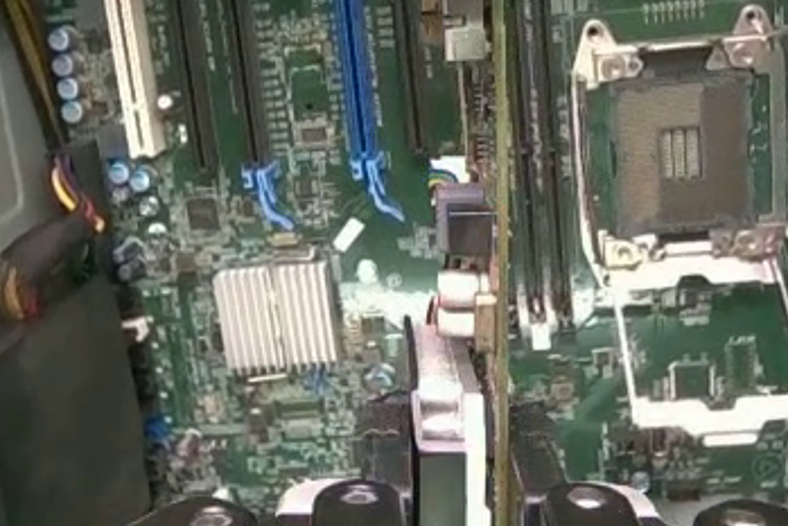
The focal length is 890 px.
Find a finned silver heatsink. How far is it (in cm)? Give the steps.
Location: (274, 308)
Opposite edges: (219, 325), (335, 308)
Span in the image = sqrt((335 - 219)^2 + (325 - 308)^2) = 117 px
Physical span: about 4.6 cm
Distance from the camera = focal length * physical span / span in the image = 890 * 4.6 / 117 = 35.0 cm
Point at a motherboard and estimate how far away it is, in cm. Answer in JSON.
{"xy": [714, 84], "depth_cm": 32.1}
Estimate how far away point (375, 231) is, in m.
0.34
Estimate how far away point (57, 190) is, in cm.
31.5
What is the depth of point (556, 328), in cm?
33.9
